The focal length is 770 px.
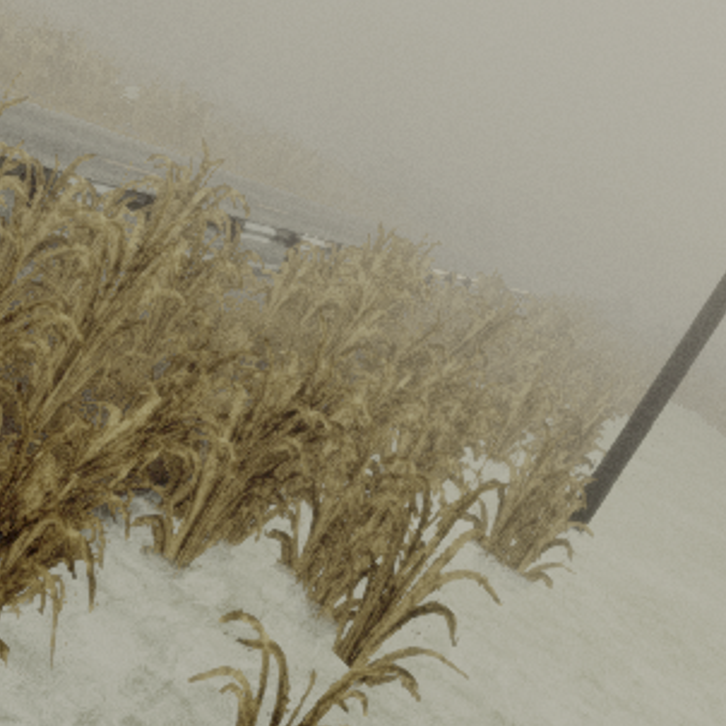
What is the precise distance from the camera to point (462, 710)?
652cm

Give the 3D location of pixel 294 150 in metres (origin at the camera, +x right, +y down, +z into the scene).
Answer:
(-2.84, -8.82, 30.28)

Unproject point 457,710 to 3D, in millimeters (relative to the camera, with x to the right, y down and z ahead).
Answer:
(698, 2543, 6480)

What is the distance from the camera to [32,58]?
61.0ft

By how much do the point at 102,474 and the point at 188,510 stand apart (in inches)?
42.1

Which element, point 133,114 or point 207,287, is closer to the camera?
point 207,287

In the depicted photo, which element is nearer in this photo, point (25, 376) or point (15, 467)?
point (15, 467)

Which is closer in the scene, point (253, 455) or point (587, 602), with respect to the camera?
point (253, 455)

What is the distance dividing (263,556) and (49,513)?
377 cm

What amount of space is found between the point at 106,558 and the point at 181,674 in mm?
885

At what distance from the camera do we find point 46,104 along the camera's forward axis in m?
17.6

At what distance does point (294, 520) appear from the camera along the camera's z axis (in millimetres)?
6124

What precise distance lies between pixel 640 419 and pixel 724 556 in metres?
7.88

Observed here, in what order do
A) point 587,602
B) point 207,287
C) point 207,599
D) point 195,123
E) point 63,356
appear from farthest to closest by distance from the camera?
1. point 195,123
2. point 587,602
3. point 207,287
4. point 207,599
5. point 63,356

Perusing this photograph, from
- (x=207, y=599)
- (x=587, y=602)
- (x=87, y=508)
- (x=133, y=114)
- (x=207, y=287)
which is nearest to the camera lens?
(x=87, y=508)

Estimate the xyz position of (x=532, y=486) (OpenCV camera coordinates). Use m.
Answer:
(1.68, 1.15, 8.17)

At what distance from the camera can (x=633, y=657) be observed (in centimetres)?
935

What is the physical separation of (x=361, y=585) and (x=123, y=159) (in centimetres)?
1095

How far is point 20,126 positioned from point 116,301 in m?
9.39

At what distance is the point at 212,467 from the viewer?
207 inches

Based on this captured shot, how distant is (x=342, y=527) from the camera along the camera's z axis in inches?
238

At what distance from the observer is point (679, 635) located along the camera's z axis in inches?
429
